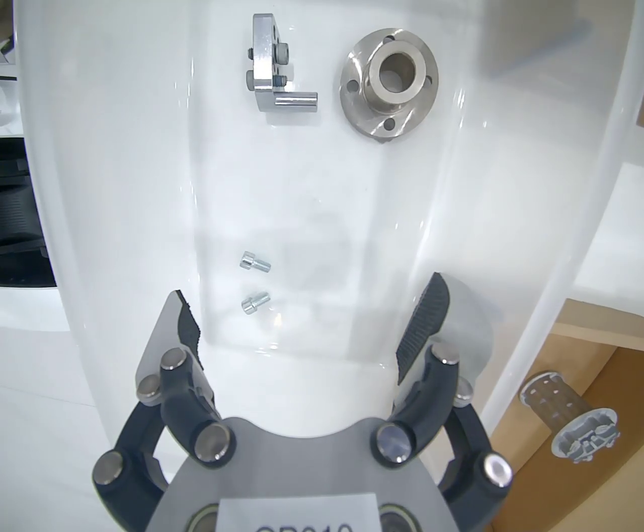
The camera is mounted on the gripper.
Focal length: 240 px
From the viewpoint of this photo, the spot at <376, 185> is 16.2 cm away.
The photo places the spot at <428, 360> at a depth of 7.8 cm.
Relative to the camera, the spot at <487, 138> sits at a depth of 14.7 cm.
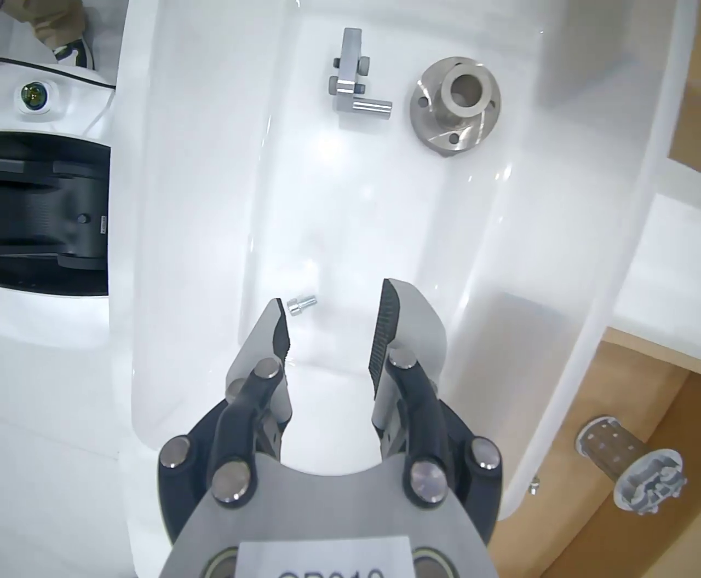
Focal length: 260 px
From the viewpoint of this photo, the spot at <309, 224> is 19.2 cm away.
The photo places the spot at <446, 162> at a depth of 17.6 cm.
Relative to the camera, the spot at <453, 256> sits at a depth of 19.1 cm.
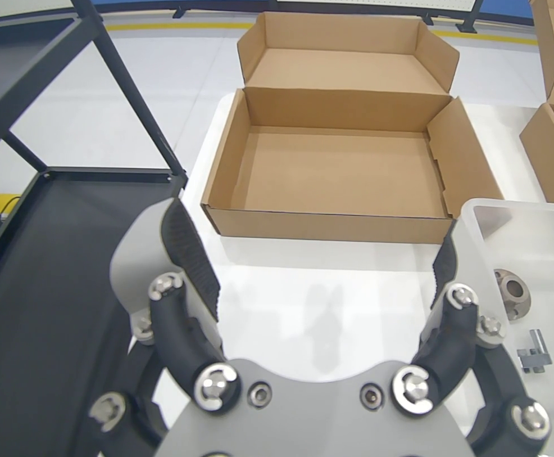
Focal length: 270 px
From the viewpoint of this photo, the spot at <226, 106> is 44.7 cm away.
The photo places the spot at <336, 35> at a depth of 46.1 cm.
Relative to the camera, the spot at <299, 315> sits at a depth of 28.1 cm.
